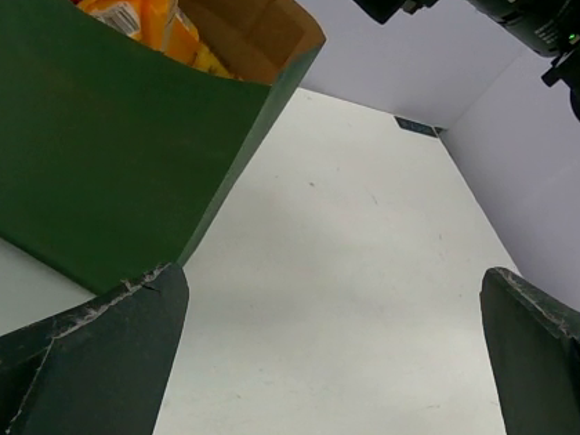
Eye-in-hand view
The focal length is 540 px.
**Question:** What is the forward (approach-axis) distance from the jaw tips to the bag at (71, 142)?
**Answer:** I'd say 18.6 cm.

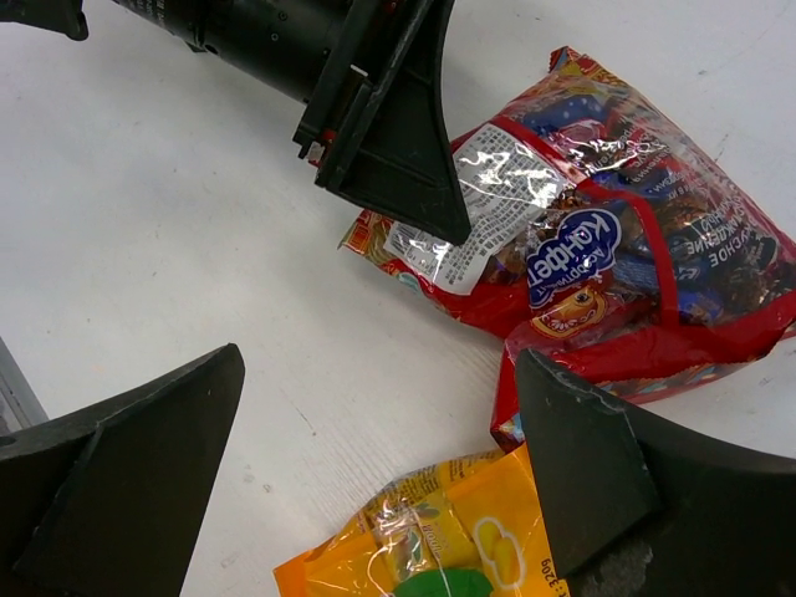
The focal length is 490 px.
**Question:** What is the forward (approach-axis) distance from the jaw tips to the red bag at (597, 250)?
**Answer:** I'd say 9.0 cm.

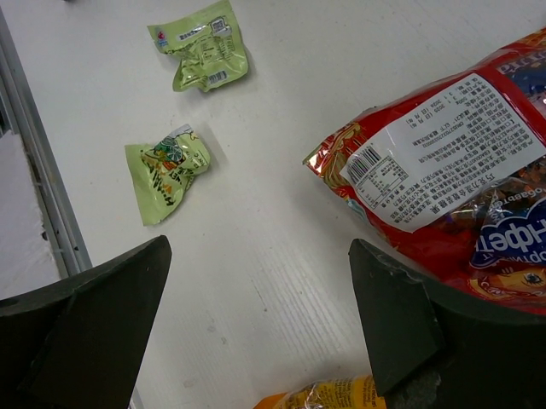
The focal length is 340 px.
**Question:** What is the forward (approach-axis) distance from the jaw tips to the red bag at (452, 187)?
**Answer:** I'd say 4.0 cm.

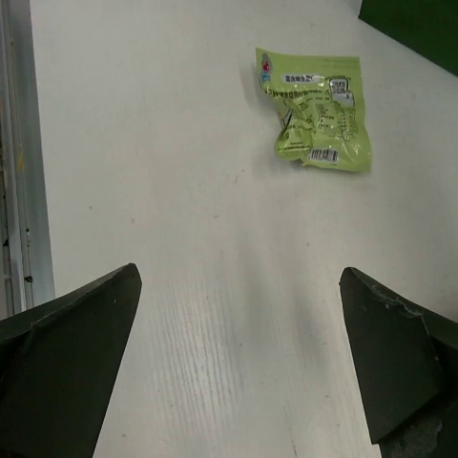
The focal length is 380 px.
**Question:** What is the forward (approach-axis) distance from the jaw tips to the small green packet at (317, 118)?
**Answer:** I'd say 15.7 cm.

